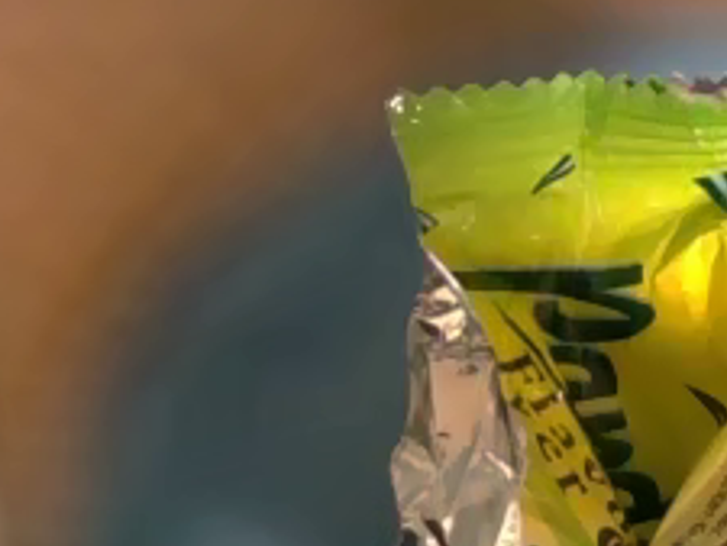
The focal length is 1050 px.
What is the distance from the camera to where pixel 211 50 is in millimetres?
239

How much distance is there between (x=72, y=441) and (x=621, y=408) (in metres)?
0.14

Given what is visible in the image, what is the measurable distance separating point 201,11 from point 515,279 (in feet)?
0.53

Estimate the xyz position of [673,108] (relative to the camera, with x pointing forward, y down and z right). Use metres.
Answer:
(0.091, -0.015, 0.027)

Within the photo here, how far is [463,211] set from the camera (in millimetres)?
99

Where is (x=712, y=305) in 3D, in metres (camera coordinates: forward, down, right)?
(0.090, 0.003, 0.031)

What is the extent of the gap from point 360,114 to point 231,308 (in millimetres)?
50

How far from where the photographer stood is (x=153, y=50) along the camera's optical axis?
240 millimetres

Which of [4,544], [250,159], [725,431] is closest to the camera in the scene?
[725,431]

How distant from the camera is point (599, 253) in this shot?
93mm

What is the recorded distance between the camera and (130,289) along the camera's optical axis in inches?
8.77

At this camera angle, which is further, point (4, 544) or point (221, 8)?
point (221, 8)

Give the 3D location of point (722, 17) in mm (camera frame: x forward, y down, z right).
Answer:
(233, -59, 81)

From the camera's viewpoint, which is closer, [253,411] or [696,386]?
[696,386]

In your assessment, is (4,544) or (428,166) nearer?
(428,166)

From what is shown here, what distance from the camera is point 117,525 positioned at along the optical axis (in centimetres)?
20.4

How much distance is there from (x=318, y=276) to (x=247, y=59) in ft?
0.18

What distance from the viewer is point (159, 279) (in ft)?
0.73

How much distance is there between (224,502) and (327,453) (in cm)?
2.1

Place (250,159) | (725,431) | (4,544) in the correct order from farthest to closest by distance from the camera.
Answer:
(250,159) → (4,544) → (725,431)

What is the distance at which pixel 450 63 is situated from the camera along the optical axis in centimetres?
23.3

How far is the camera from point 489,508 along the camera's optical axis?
0.331 feet

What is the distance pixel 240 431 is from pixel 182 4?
0.314 feet
